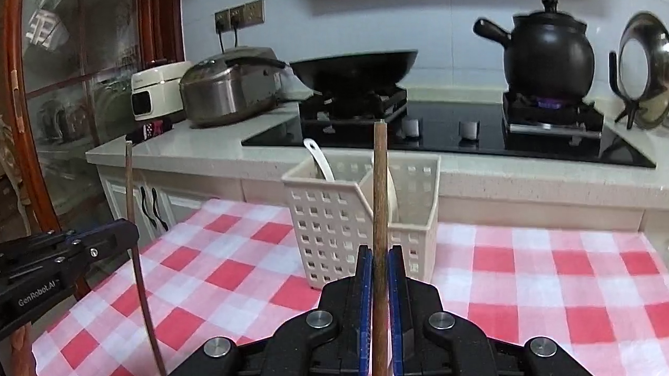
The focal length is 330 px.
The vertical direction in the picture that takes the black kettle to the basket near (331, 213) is down.
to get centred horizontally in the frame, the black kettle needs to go left.
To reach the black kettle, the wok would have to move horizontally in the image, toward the right.
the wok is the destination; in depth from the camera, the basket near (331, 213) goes farther
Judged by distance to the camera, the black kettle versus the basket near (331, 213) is farther.
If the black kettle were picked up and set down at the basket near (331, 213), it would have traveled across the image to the left.
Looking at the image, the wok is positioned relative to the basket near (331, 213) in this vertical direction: up.
